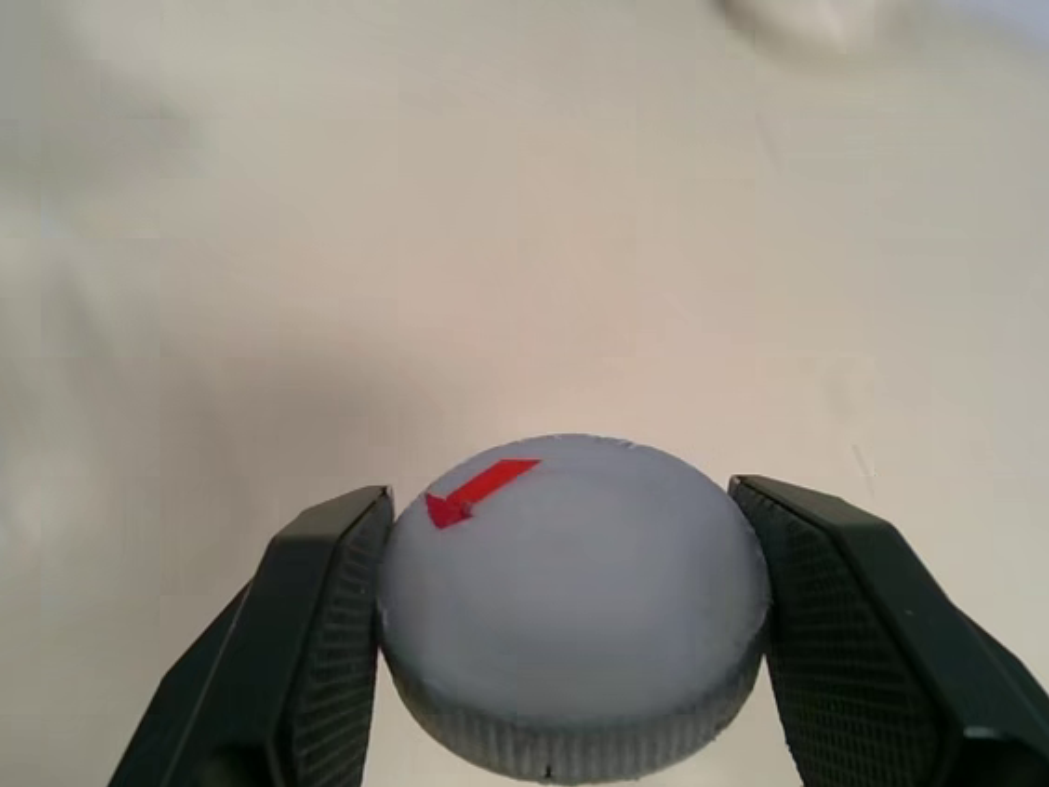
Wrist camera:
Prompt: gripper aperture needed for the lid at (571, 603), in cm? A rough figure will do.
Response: It measures about 4 cm.

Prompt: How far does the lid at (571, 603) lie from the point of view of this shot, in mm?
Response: That's 79 mm.

